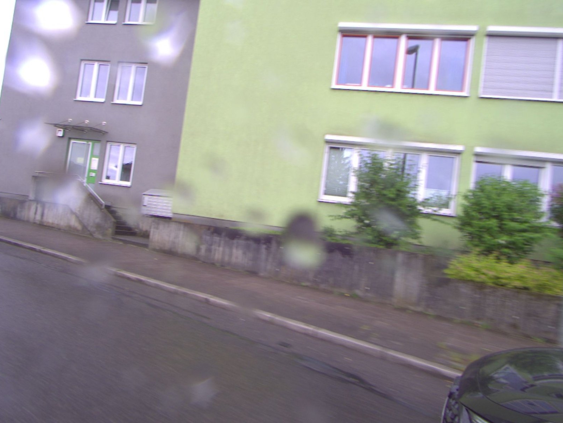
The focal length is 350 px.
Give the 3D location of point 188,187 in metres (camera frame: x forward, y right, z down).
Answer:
(10.63, -2.88, -0.72)

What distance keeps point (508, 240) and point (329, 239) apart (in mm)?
3624

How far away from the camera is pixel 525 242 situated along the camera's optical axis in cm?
714

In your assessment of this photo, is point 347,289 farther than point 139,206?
No

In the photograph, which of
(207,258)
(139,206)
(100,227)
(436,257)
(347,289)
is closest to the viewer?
(436,257)

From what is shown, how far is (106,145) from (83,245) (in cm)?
589

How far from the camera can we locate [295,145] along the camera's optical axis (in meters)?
10.3

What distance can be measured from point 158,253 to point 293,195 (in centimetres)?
436

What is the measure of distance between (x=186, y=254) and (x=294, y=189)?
11.9 feet

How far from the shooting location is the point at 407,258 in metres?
7.18

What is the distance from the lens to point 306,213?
10059 millimetres

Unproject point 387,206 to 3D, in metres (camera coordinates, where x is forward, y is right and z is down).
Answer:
(7.76, 2.34, -0.10)

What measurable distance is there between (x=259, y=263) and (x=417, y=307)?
382 cm

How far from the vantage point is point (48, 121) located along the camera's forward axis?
47.7 feet

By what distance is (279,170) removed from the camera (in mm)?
10266

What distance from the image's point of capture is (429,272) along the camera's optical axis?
7.18 meters

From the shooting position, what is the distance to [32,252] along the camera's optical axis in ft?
26.1

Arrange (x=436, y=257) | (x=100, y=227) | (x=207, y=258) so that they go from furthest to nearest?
(x=100, y=227) > (x=207, y=258) > (x=436, y=257)

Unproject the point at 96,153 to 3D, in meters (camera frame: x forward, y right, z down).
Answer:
(14.23, -7.67, -2.33)

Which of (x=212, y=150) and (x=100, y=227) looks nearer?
(x=212, y=150)

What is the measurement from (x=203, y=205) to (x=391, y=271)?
5848 mm

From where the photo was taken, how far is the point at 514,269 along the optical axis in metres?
6.60

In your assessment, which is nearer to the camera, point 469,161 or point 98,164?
point 469,161
